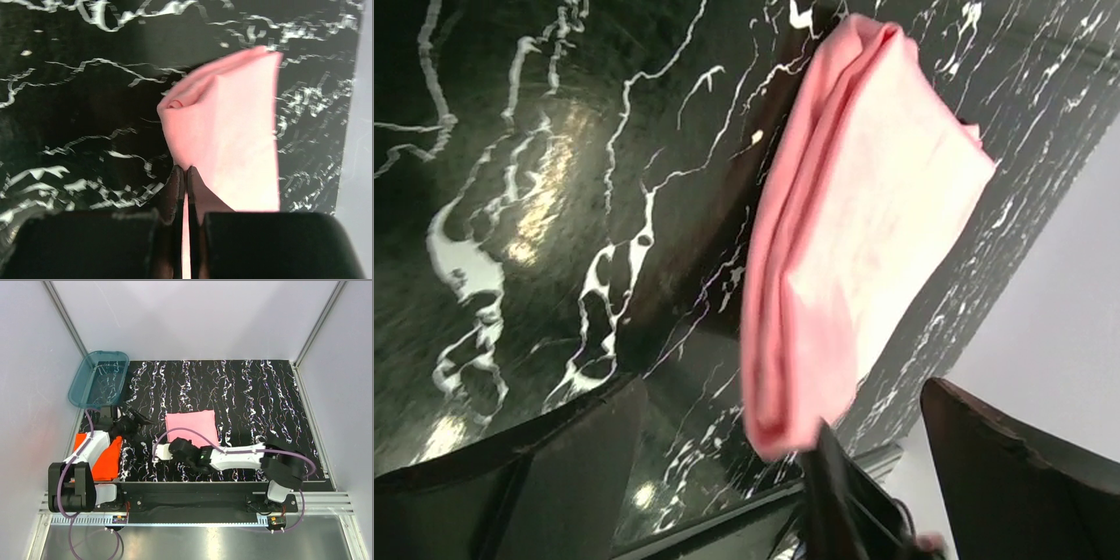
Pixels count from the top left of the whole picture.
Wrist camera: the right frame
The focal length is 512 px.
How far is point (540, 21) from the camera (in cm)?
13.4
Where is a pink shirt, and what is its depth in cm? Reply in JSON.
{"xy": [866, 223], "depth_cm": 28.6}
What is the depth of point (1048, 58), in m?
0.42
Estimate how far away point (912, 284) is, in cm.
39.2
